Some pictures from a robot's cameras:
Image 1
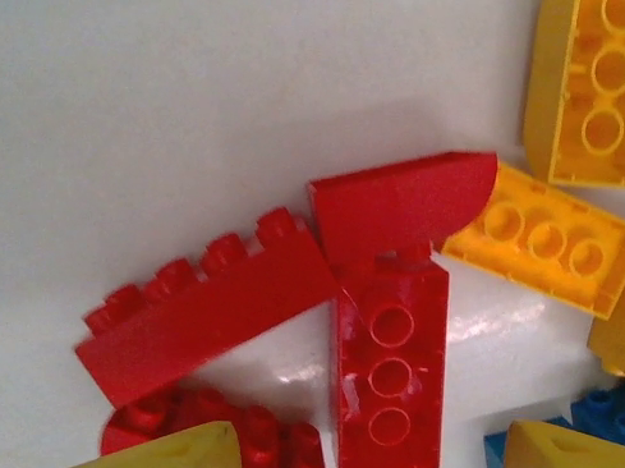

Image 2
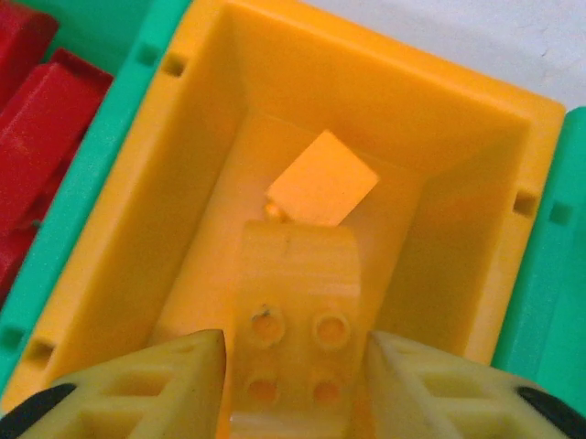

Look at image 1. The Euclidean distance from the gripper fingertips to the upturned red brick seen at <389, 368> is 5.4 cm.
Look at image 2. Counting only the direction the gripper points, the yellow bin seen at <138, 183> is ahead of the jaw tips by 2.7 cm.
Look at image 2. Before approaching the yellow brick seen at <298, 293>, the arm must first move 0.0 cm to the right and 1.7 cm up.
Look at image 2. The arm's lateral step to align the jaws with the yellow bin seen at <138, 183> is 4.5 cm to the left.
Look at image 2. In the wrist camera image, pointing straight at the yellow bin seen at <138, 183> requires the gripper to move up.
